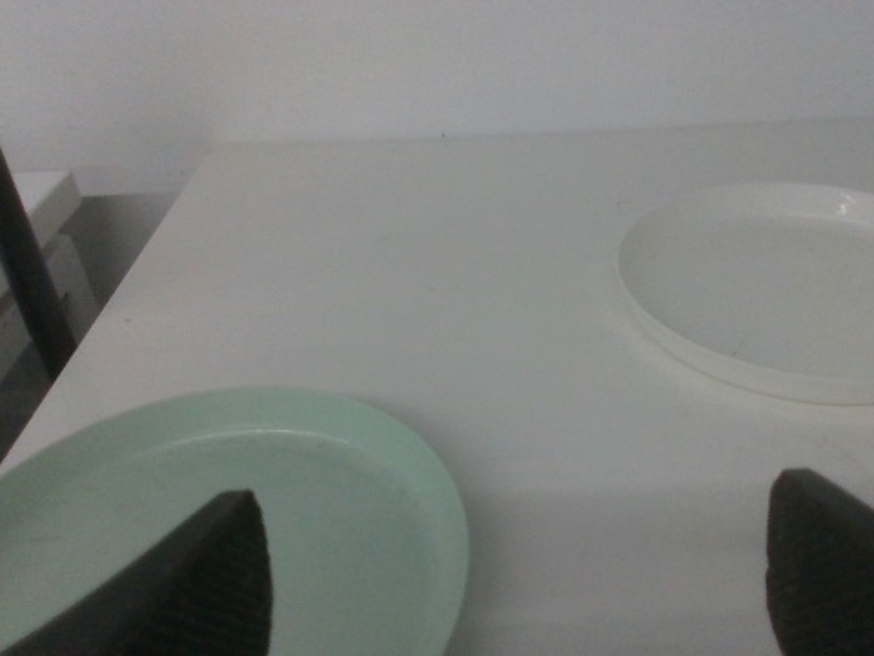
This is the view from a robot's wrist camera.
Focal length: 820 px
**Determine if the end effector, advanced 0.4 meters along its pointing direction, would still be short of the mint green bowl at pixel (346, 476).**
no

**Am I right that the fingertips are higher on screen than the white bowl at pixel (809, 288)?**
No.

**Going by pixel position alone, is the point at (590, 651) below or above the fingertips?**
In the camera image, the point at (590, 651) is below the fingertips.

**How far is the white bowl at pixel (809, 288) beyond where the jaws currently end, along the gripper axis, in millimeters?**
It's 310 millimeters.

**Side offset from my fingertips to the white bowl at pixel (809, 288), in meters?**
Roughly 0.159 meters to the right.

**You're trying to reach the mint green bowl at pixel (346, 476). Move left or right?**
Left for the mint green bowl at pixel (346, 476).

